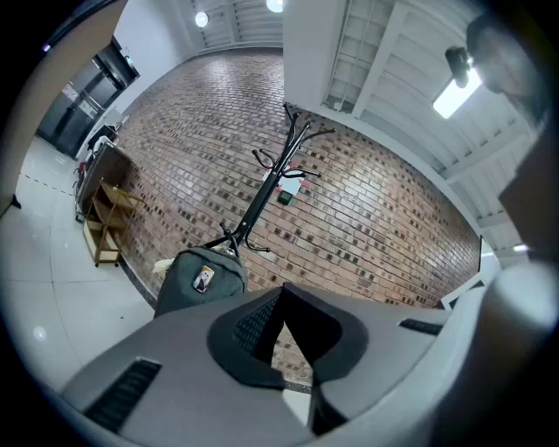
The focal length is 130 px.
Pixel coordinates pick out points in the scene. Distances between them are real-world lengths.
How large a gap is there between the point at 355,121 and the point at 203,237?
1.767 m

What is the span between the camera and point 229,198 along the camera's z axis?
0.938m

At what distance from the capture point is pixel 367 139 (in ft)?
3.374

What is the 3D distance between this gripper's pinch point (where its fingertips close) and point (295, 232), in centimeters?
77.1

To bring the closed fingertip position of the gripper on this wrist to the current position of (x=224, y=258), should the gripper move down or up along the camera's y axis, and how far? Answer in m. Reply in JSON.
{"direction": "down", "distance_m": 0.053}

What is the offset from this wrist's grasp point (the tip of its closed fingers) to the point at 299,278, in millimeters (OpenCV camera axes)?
(114, 319, 705)

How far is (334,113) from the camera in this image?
3.544 feet

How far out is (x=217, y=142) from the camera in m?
1.054

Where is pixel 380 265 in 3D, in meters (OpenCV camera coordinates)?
(0.736, 0.324, 0.808)

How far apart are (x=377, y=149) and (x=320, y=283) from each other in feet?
4.293

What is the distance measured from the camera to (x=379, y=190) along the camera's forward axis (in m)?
0.920

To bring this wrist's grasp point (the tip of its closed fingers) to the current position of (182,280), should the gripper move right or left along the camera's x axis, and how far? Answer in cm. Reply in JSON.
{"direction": "left", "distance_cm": 27.6}

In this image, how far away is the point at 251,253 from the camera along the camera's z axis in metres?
0.856

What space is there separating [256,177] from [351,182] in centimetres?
74.2

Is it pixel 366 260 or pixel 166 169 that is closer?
pixel 366 260

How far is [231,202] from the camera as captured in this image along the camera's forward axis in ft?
3.059

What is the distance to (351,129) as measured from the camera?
1.052 metres

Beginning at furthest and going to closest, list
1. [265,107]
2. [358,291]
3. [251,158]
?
1. [265,107]
2. [251,158]
3. [358,291]

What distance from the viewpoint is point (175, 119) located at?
1.195 meters

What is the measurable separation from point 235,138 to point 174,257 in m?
1.147

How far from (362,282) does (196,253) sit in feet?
3.271

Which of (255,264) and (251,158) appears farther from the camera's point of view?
(251,158)

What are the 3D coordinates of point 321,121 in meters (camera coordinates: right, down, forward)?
(0.404, -0.979, 1.071)

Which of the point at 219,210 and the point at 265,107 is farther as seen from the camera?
the point at 265,107

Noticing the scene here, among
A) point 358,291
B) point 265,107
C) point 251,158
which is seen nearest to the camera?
point 358,291

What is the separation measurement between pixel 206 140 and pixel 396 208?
1.841 metres

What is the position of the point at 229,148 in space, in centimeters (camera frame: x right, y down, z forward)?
(-45.0, -64.6, 103.2)
